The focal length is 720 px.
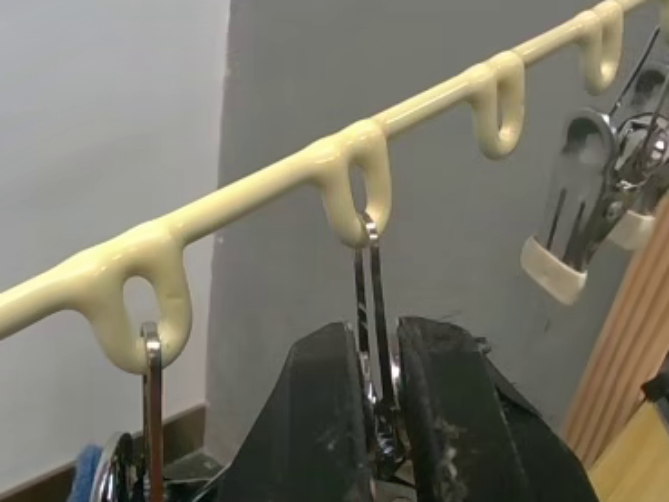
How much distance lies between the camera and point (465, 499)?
65 millimetres

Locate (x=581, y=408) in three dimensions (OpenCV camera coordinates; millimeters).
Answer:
(171, 109, 487)

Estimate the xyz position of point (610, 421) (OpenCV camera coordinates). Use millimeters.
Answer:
(187, 116, 477)

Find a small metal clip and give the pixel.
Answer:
(372, 310)

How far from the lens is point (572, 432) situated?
49.6cm

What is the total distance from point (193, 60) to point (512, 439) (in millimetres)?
892

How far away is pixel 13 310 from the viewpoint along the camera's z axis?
0.305 ft

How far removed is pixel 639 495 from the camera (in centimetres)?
38.1

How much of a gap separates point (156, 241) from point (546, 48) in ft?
0.29

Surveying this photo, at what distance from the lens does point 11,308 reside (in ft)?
0.30

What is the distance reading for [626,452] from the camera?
41.3cm

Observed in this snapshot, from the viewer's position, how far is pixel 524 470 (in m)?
0.07

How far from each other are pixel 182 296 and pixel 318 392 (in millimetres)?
29

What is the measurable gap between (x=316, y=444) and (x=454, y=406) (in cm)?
1.5

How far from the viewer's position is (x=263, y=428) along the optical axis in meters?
0.08
